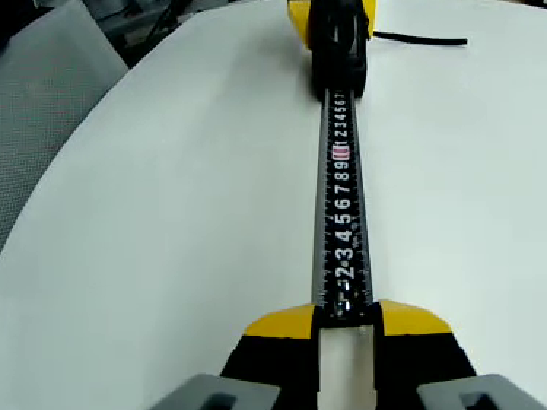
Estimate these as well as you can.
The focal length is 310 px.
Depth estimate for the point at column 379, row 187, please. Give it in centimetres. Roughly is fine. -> 18
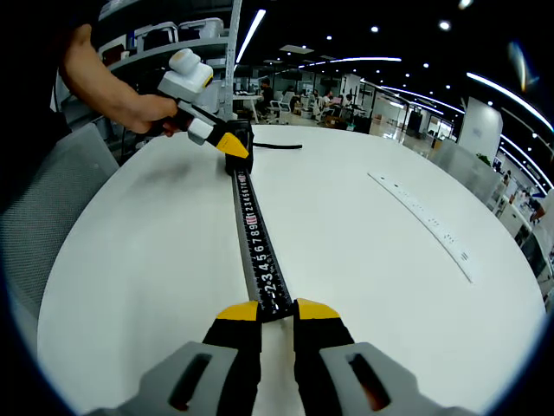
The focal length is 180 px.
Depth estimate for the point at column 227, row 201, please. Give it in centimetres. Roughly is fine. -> 24
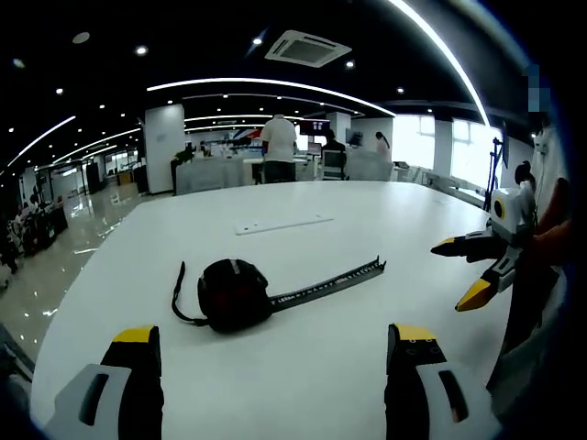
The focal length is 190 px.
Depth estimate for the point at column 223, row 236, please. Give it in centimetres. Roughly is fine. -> 48
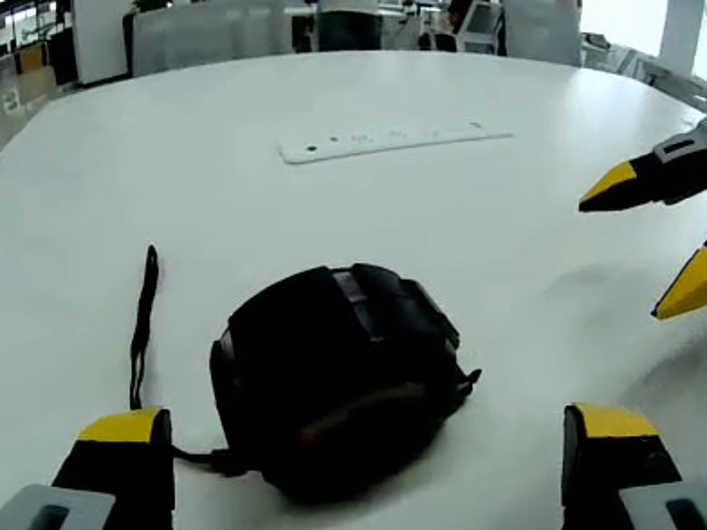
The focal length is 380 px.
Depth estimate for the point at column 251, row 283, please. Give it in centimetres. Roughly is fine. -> 24
